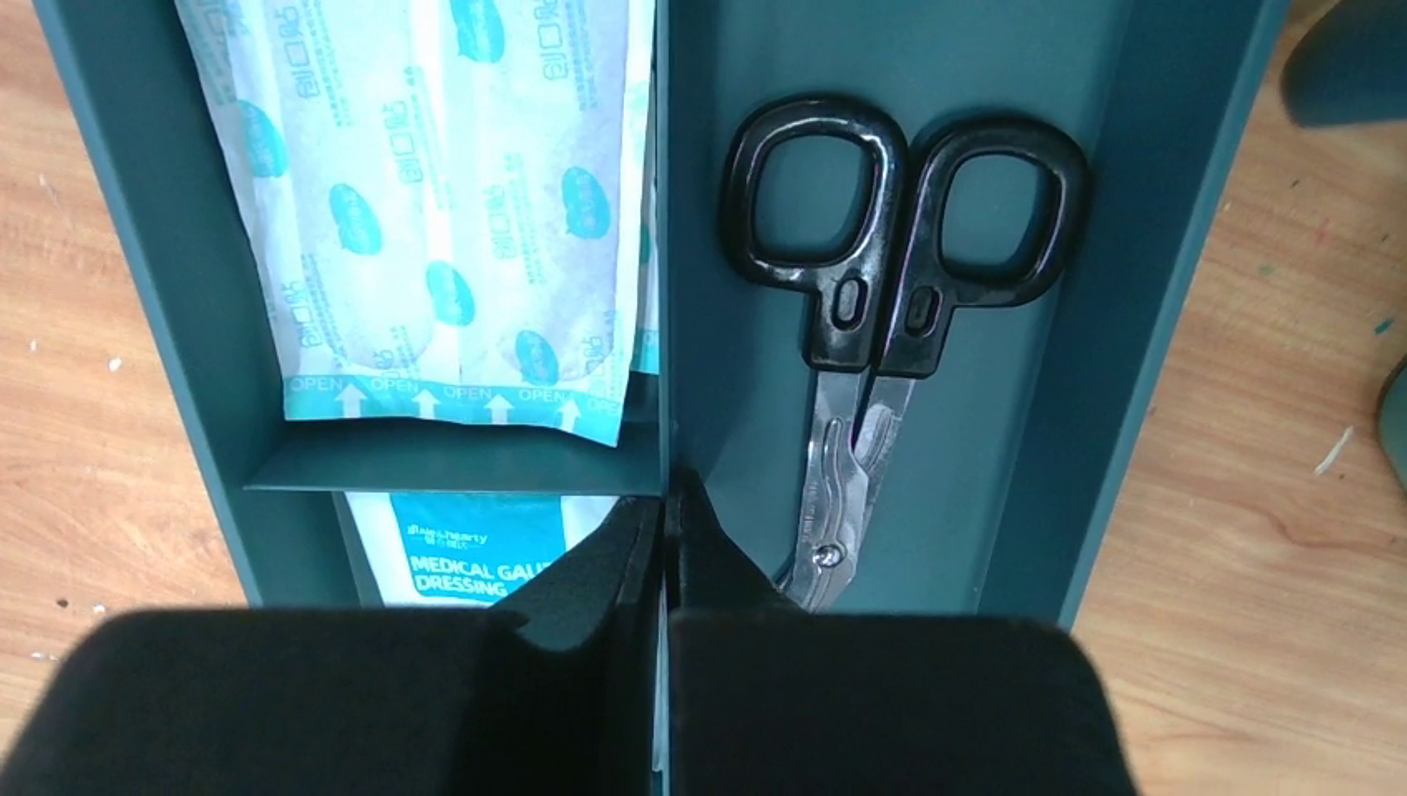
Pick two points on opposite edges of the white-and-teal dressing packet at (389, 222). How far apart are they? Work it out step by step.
Physical span: about 6.7 cm
Endpoints: (244, 222), (639, 222)
Span in pixels = 639 - 244 = 395 px
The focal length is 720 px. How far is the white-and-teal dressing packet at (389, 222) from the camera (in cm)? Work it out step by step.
Depth = focal length * physical span / span in pixels = 720 * 6.7 / 395 = 12.2 cm
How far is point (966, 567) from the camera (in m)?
0.16
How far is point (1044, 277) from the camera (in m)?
0.13
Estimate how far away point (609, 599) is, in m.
0.08
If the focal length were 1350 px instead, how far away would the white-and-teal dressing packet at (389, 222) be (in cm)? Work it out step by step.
Depth = focal length * physical span / span in pixels = 1350 * 6.7 / 395 = 22.9 cm
